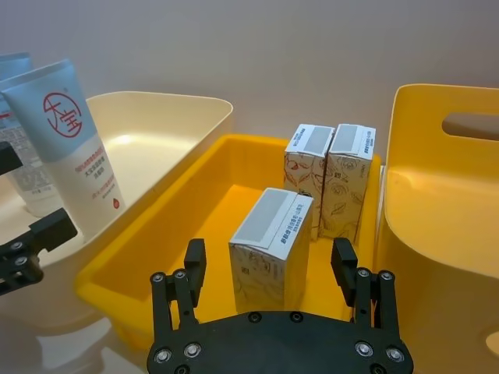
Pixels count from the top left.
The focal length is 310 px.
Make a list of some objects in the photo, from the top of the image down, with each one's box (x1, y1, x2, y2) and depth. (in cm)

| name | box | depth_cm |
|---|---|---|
| blue and white tube | [0, 52, 62, 217] | 33.7 |
| blue and white tube | [0, 60, 125, 240] | 24.2 |
| yellow plastic bin | [376, 85, 499, 374] | 31.9 |
| cream plastic bin | [0, 92, 232, 333] | 52.9 |
| small cardboard box | [284, 124, 335, 240] | 25.7 |
| small cardboard box | [320, 124, 376, 243] | 24.9 |
| yellow plastic bin | [76, 135, 380, 349] | 34.5 |
| small cardboard box | [229, 188, 313, 313] | 16.8 |

